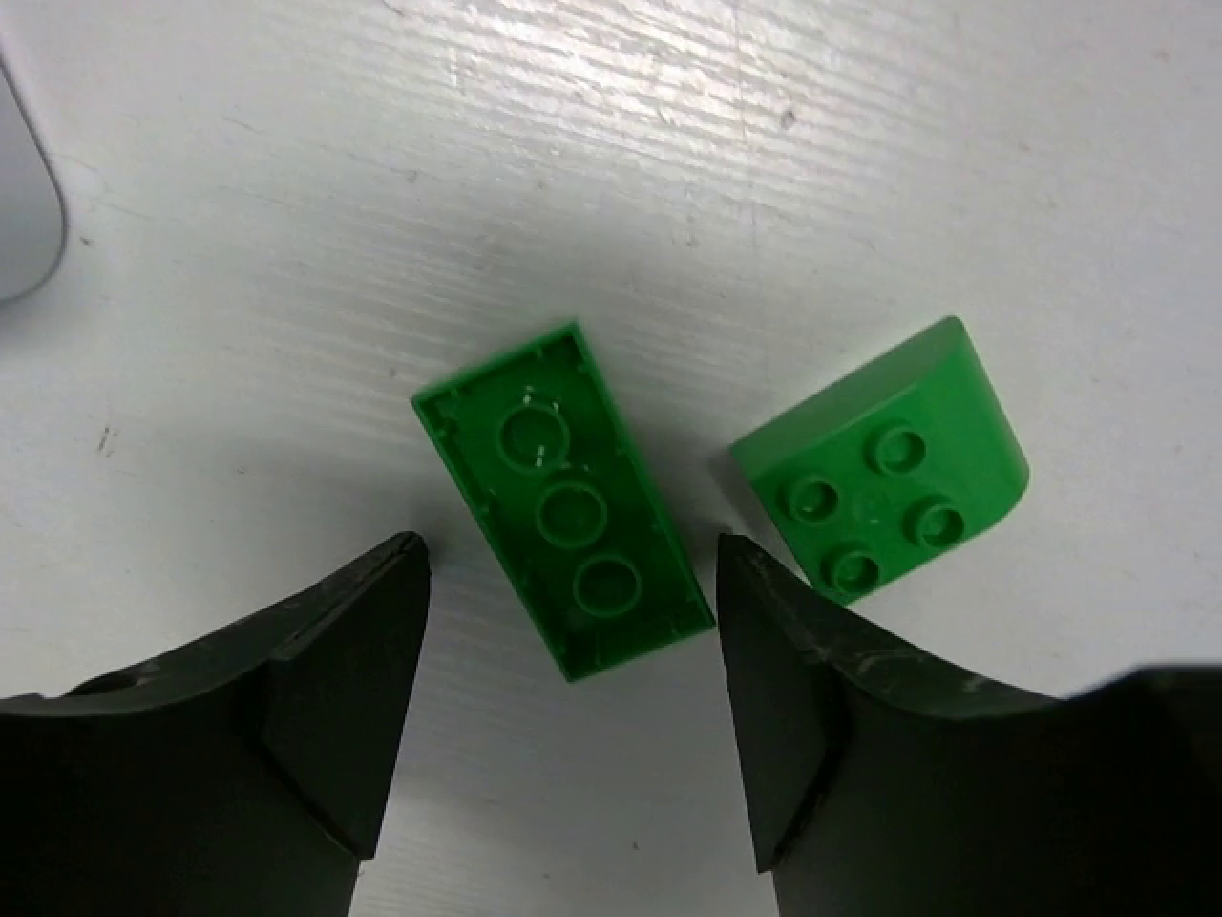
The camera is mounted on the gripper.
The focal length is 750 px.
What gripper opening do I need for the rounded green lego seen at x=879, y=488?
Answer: 0.045m
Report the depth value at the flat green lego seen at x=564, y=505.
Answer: 0.136m
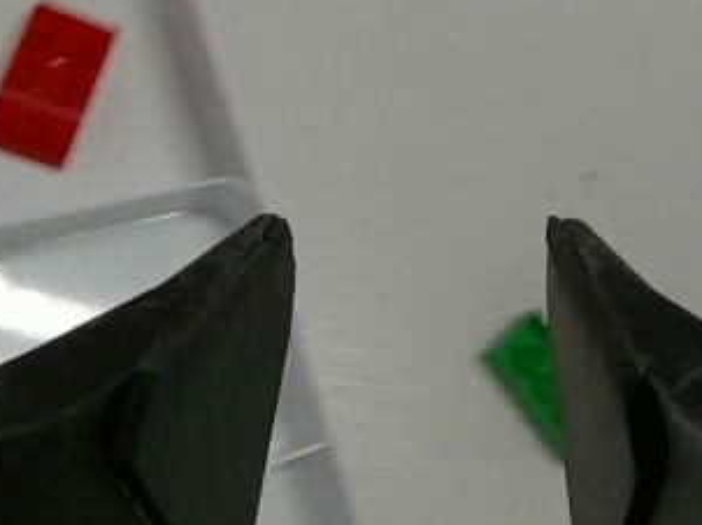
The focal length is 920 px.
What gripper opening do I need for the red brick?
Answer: 0.031m
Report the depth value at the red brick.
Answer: 0.331m
